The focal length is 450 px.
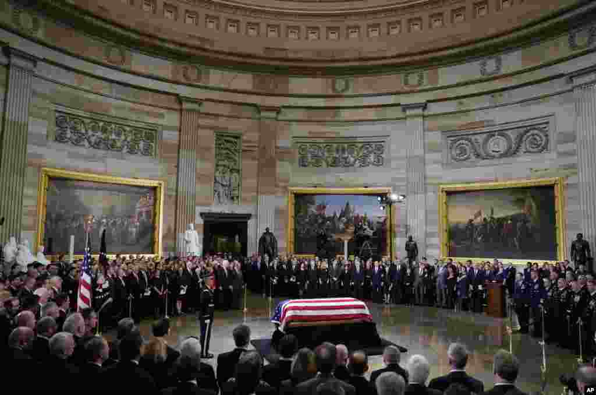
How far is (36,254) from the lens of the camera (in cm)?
1675

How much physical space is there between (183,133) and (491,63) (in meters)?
14.8

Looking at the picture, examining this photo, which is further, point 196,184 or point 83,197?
point 196,184

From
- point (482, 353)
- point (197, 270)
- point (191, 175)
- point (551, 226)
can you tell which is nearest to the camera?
point (482, 353)

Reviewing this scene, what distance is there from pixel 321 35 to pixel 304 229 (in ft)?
34.3

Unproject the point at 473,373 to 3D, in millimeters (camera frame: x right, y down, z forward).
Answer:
(3104, 3104, 7938)

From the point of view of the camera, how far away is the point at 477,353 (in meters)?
9.37

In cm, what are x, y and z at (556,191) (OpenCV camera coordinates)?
(1033, -24, 1795)

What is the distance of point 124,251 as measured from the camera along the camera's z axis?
19.8 metres

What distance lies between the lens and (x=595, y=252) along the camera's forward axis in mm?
16297

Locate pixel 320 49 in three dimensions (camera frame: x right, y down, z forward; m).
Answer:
(1.23, -7.93, 24.02)

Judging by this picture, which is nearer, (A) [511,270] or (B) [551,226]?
(A) [511,270]

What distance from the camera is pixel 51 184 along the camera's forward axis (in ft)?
58.0

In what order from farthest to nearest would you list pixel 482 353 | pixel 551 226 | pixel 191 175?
pixel 191 175 > pixel 551 226 > pixel 482 353

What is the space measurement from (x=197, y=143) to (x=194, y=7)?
6932 mm

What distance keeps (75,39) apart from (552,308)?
64.6ft

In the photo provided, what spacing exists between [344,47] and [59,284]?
1947 centimetres

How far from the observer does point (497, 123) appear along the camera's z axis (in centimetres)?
2031

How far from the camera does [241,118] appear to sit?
23078 millimetres

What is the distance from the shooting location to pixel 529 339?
10992 millimetres

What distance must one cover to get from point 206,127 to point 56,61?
7032 millimetres

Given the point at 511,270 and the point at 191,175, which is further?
the point at 191,175

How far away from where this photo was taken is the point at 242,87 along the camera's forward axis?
2320cm
